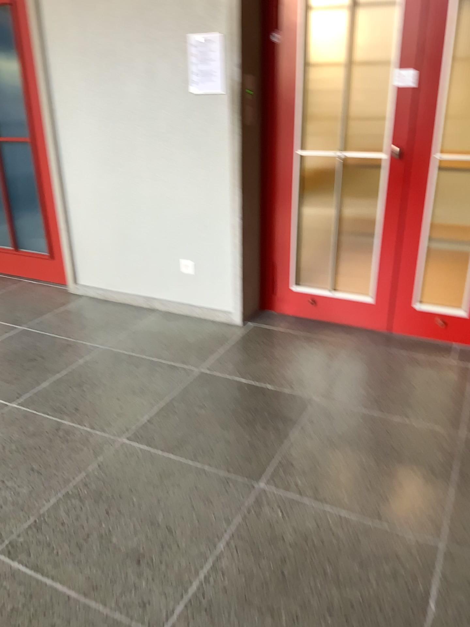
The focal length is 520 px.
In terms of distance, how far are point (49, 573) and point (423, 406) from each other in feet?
5.87

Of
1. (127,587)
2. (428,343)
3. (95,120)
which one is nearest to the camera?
(127,587)

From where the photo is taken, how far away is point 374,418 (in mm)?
2467

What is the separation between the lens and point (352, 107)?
2955mm

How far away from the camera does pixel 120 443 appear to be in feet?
7.60

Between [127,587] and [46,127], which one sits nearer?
[127,587]

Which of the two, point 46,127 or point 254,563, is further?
point 46,127

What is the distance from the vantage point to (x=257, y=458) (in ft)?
7.27

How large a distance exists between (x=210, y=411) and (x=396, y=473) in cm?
90

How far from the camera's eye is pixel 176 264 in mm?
3561

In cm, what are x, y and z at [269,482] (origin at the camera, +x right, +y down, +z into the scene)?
(13, 68, 207)

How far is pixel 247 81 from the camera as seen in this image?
297 centimetres

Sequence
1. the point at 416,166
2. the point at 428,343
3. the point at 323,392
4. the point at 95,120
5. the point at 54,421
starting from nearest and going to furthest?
the point at 54,421, the point at 323,392, the point at 416,166, the point at 428,343, the point at 95,120

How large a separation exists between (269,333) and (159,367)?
779 millimetres

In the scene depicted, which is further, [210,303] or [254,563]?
[210,303]

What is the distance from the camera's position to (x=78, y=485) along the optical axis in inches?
81.5

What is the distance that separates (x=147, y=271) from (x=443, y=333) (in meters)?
2.00

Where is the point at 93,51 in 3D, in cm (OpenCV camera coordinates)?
(-89, -163, 327)

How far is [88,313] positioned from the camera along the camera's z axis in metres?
3.65

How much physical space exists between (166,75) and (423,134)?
1.52 meters

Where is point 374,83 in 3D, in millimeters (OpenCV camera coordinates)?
(758, -1248, 2859)

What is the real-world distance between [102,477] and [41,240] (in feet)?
8.73

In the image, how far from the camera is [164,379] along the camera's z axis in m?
2.83
